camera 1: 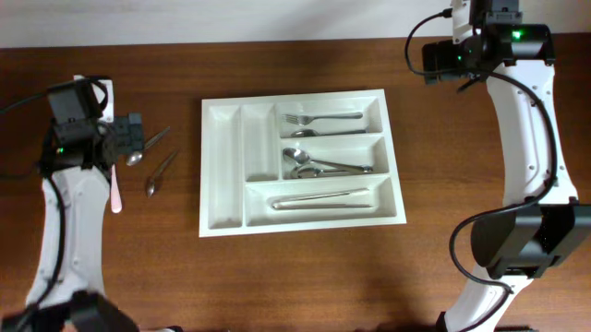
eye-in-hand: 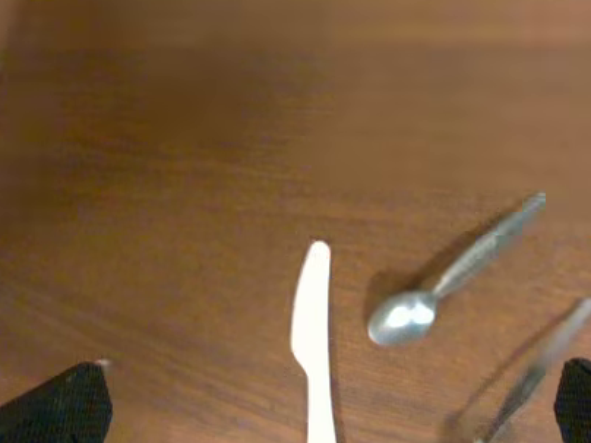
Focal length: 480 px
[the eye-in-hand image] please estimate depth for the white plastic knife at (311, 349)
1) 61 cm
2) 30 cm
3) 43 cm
2) 30 cm
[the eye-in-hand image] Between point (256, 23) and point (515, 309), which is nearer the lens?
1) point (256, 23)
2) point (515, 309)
2) point (515, 309)
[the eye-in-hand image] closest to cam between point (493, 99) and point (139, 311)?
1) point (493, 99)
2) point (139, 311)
1) point (493, 99)
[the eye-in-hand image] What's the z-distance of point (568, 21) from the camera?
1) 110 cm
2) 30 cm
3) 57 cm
2) 30 cm
